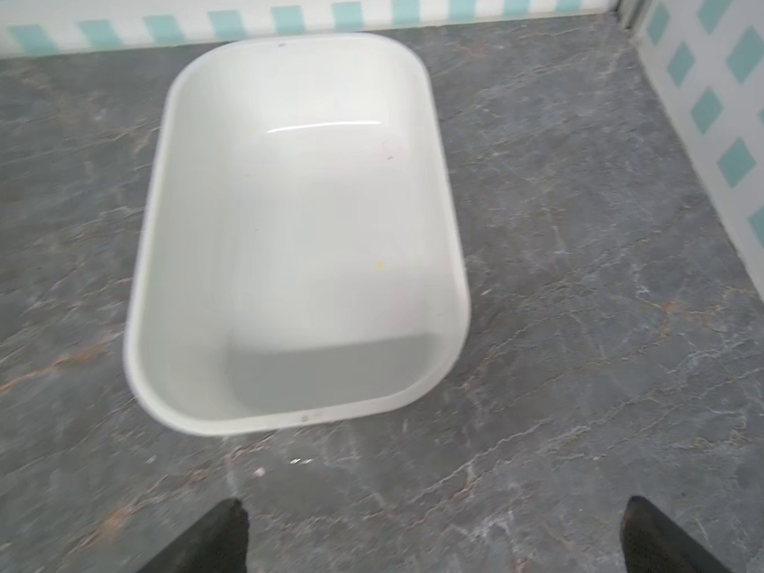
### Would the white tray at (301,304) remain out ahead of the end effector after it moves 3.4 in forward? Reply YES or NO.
YES

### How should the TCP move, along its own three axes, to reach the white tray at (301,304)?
It's 0.086 m to the left, 0.026 m down and 0.168 m forward.

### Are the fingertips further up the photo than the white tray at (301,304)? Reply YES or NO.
NO.

